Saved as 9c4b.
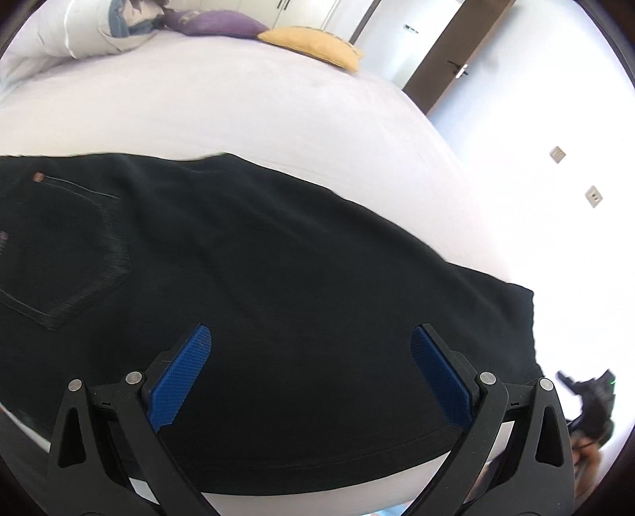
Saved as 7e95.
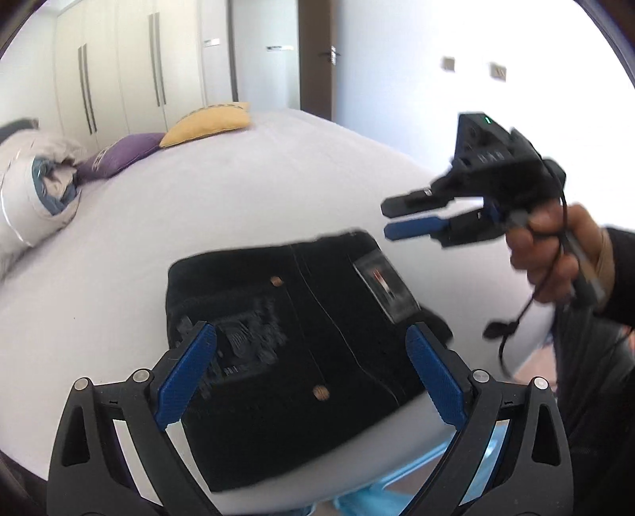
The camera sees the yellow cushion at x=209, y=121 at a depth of 0.894 m.
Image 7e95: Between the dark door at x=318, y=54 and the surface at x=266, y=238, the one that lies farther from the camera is the dark door at x=318, y=54.
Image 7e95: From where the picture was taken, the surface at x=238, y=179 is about 0.529 m away.
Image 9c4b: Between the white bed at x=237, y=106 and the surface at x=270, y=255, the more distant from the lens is the white bed at x=237, y=106.
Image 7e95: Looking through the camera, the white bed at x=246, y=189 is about 0.483 m away.
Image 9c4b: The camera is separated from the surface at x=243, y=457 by 0.095 m.
